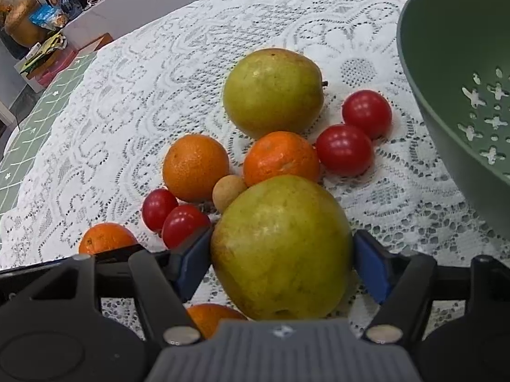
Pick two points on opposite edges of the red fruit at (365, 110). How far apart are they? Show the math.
Actual size ≈ 3.2 cm
Edge pixels: (346, 98), (390, 126)
Size in pixels = sqrt((390 - 346)^2 + (126 - 98)^2) = 52 px
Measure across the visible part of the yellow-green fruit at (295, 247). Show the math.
Actual size ≈ 5.6 cm
Edge pixels: (210, 247), (351, 247)
Size in pixels = 351 - 210 = 141 px
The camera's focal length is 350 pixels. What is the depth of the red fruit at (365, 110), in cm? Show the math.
Depth = focal length * actual size / size in pixels = 350 * 3.2 / 52 = 21.5 cm
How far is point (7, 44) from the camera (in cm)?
183.8
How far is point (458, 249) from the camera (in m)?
0.154
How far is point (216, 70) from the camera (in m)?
0.350
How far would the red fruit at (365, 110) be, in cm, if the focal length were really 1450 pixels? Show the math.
Depth = focal length * actual size / size in pixels = 1450 * 3.2 / 52 = 89.2 cm
